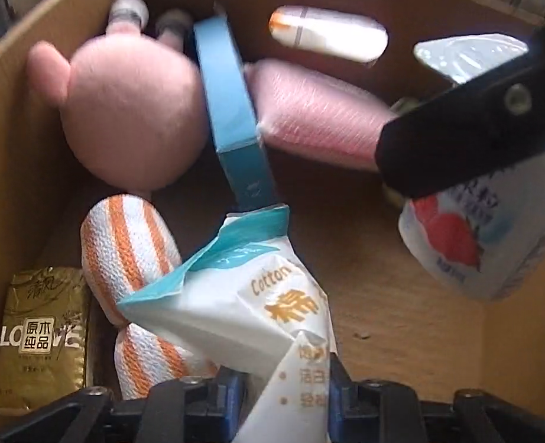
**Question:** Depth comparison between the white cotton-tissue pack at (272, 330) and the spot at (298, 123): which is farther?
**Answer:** the spot at (298, 123)

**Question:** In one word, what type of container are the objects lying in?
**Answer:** Box

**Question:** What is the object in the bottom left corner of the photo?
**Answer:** A gold-coloured packet with printed text.

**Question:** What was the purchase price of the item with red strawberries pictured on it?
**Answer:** The price cannot be determined from the photo.

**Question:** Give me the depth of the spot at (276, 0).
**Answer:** 27.1 cm

